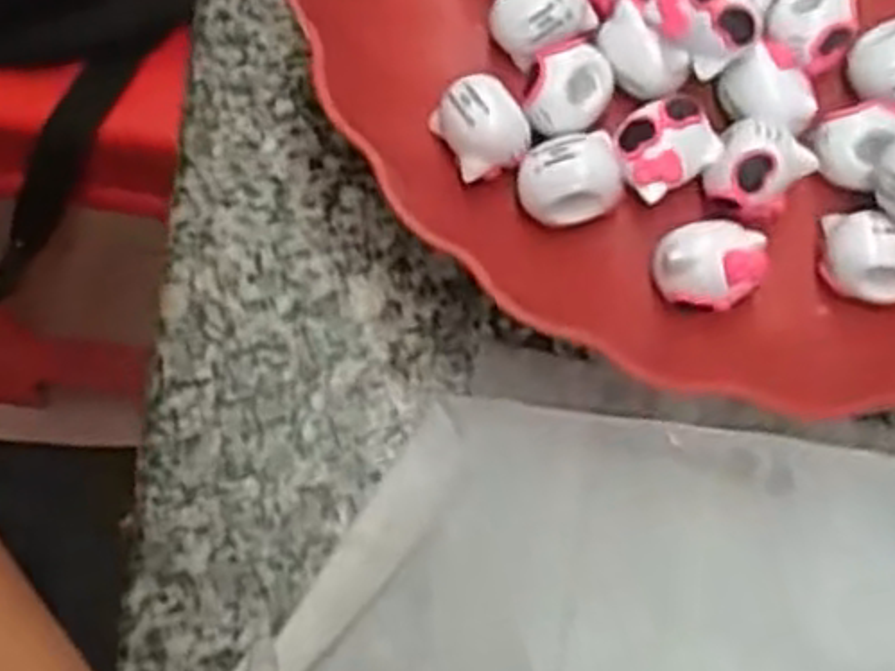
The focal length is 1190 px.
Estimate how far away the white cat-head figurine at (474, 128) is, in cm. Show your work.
Opposite edges: (453, 81), (508, 171)
Real span: about 2.7 cm
Apparent span = sqrt((508 - 453)^2 + (171 - 81)^2) = 105 px
Depth = focal length * real span / apparent span = 1190 * 2.7 / 105 = 30.6 cm
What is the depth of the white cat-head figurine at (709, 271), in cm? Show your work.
Opposite edges: (651, 264), (769, 264)
Real span: about 2.9 cm
Apparent span = 769 - 651 = 118 px
Depth = focal length * real span / apparent span = 1190 * 2.9 / 118 = 29.2 cm
